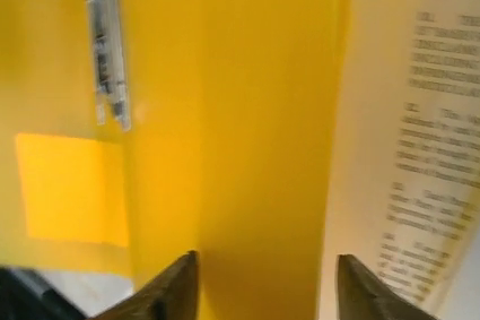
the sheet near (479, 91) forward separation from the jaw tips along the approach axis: 4.7 cm
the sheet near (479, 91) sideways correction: right by 6.9 cm
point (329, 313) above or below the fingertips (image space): below
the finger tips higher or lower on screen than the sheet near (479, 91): lower
